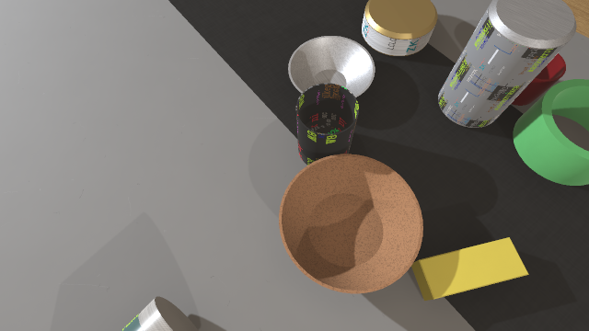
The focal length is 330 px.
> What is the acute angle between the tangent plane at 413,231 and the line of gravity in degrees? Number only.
26
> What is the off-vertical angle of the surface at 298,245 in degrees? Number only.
34
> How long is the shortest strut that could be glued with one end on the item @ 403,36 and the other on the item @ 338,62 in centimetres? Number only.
2.7
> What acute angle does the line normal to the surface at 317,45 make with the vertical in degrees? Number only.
49
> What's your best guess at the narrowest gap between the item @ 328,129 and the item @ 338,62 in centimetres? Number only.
1.0
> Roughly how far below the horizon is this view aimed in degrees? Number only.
65
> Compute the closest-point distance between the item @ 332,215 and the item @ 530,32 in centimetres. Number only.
11.0
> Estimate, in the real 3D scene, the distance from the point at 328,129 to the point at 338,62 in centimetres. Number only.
8.9
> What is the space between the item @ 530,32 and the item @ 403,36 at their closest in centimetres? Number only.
5.5
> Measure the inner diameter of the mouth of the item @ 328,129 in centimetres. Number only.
5.3
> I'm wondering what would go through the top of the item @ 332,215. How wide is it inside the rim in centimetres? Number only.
11.5
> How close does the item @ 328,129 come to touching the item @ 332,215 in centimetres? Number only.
0.4
